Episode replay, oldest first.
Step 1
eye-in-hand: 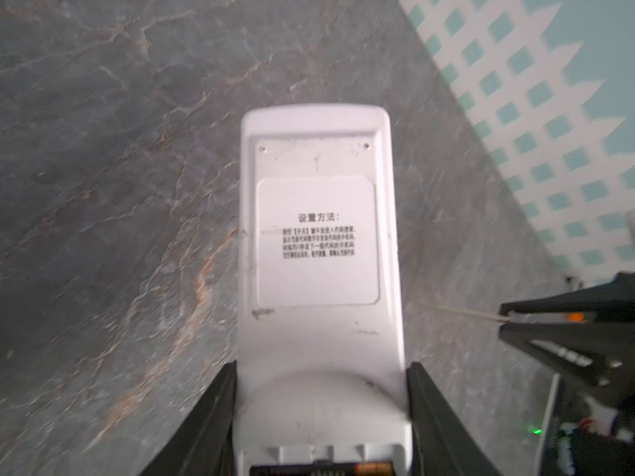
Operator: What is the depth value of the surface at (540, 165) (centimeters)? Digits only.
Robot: 47
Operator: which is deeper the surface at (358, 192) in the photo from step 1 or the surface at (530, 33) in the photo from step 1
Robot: surface at (530, 33) in the photo from step 1
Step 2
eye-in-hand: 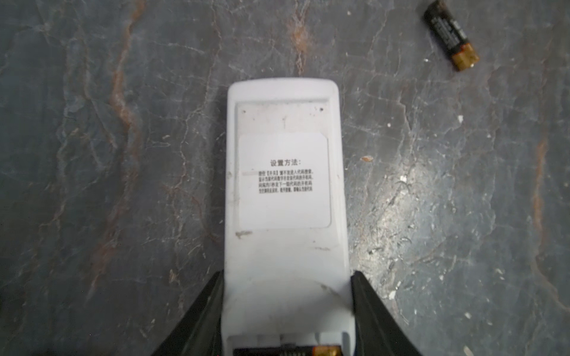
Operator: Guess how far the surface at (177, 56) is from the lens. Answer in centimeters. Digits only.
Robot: 12
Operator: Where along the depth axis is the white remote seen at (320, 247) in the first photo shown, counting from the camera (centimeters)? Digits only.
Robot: 9
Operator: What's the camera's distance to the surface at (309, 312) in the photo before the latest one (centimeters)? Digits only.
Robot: 9
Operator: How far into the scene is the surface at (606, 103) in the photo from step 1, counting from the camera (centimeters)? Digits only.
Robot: 38
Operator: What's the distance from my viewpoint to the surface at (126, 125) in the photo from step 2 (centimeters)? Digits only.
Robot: 12
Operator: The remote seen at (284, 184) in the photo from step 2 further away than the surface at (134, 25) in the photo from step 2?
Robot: No
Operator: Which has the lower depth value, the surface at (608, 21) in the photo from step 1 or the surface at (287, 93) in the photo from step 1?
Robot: surface at (287, 93) in the photo from step 1
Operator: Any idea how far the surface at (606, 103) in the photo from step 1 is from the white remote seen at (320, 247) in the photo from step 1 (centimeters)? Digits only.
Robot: 55
